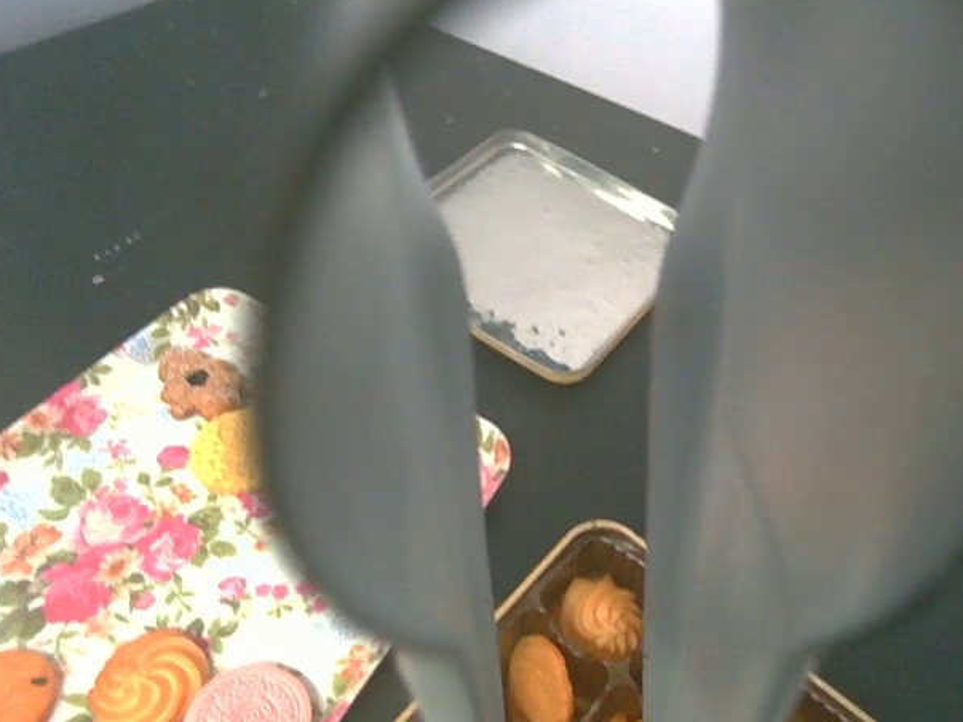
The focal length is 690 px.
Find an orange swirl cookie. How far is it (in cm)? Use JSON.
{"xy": [157, 670], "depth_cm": 26.7}
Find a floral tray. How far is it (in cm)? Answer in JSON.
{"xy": [72, 542], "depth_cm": 30.4}
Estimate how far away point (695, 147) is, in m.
0.593
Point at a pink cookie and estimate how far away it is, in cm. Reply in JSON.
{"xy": [256, 694], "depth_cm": 26.7}
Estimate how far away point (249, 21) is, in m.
0.640
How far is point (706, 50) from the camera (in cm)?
57.6
